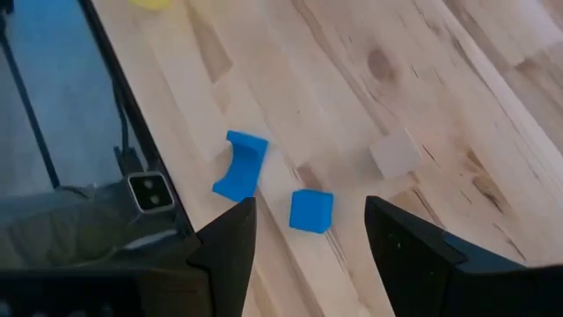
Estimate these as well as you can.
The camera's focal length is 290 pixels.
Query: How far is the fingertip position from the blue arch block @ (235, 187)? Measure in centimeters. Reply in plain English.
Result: Straight-line range from the fingertips to the blue arch block @ (235, 187): 17.3 centimeters.
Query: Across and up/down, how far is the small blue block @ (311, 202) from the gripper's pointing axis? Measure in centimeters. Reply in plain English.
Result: In the gripper's frame, pointing the fingers straight at the small blue block @ (311, 202) calls for a shift of 0.9 centimeters right and 6.0 centimeters down.
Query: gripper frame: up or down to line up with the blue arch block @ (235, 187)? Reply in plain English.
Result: For pointing at the blue arch block @ (235, 187), the required vertical shift in the gripper frame is down.
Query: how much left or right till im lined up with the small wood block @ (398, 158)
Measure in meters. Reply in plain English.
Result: In the left-right direction, the small wood block @ (398, 158) is displaced from the claw by 0.071 meters right.
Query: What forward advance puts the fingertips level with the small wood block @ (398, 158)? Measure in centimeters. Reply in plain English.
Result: The approach depth from the fingertips to the small wood block @ (398, 158) is about 10.2 centimeters.
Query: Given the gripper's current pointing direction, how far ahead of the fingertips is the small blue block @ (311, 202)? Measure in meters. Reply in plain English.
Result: Along the gripper's pointing direction, the small blue block @ (311, 202) lies ahead of the fingertips by 0.113 meters.
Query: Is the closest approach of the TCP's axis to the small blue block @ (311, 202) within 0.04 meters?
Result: No
